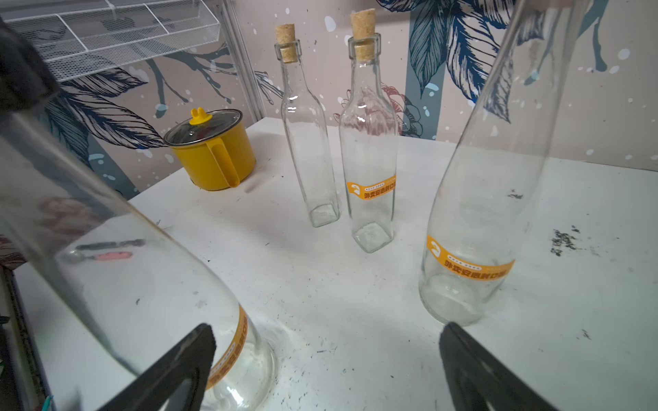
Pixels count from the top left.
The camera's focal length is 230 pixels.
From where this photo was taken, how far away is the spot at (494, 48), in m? roughly 0.441 m
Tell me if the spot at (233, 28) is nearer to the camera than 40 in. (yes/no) yes
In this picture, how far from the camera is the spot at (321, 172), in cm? roughly 34.8 cm
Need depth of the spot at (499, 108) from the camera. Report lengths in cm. roughly 14.3 cm
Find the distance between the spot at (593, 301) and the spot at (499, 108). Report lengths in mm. roughly 280 mm
